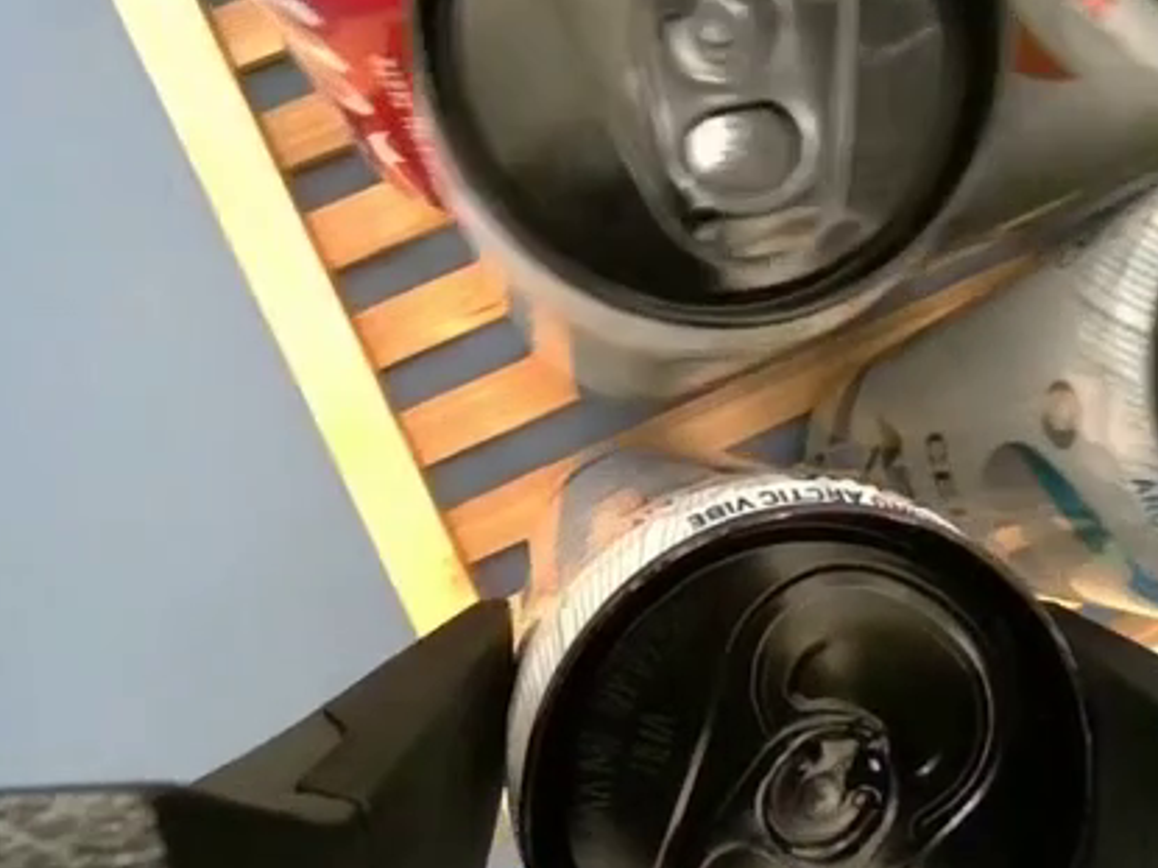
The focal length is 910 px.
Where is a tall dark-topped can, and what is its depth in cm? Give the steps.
Position in the image: (701, 138)
Endpoints: (442, 189), (958, 189)
Size in pixels = 958 - 442 = 516 px
Actual size ≈ 4.9 cm
Distance = focal length · actual size / size in pixels = 910 · 4.9 / 516 = 8.6 cm
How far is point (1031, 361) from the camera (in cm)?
11.0
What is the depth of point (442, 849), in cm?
7.7
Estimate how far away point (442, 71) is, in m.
0.08
